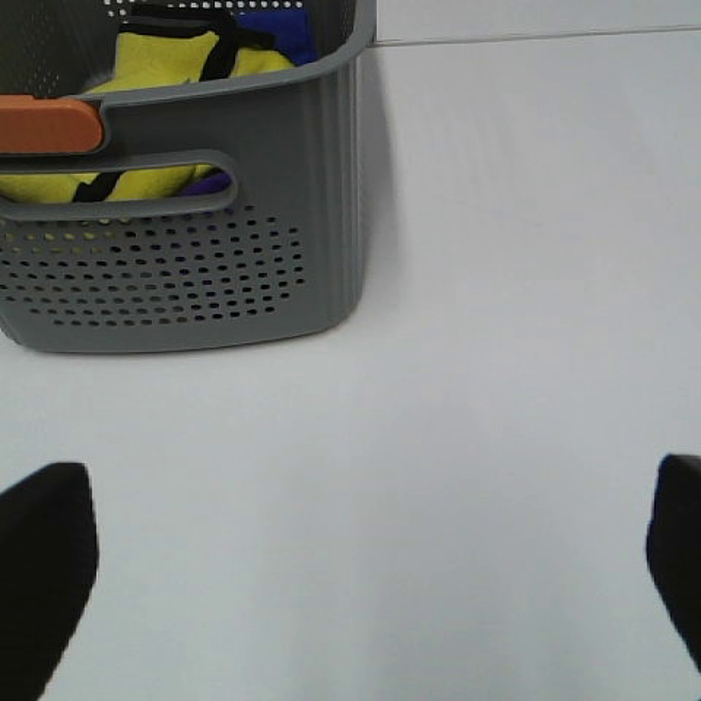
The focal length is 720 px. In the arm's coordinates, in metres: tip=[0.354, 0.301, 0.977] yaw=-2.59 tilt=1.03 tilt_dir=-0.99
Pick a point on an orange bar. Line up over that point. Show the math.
Orange bar: at (2, 123)
Where the gripper would land: below the picture
Gap right in the picture ≈ -0.146 m
Gap up in the picture ≈ 0.188 m
Picture right, in the arm's axes = (cos(yaw), sin(yaw)) = (cos(-2.59), sin(-2.59)) = (-0.852, -0.524)
Picture up, in the arm's axes = (-sin(yaw), cos(yaw)) = (0.524, -0.852)
Move = gap right × picture right + gap up × picture up = -0.146 × (-0.852, -0.524) + 0.188 × (0.524, -0.852) = (0.223, -0.084) m
New position = tip + move = (0.354, 0.301) + (0.223, -0.084) = (0.577, 0.217) m
Distance to move = √(0.223² + (-0.084)²) = 0.238 m
Lined up before the move (within 0.02 m)? 0.238 ≥ 0.02, so no
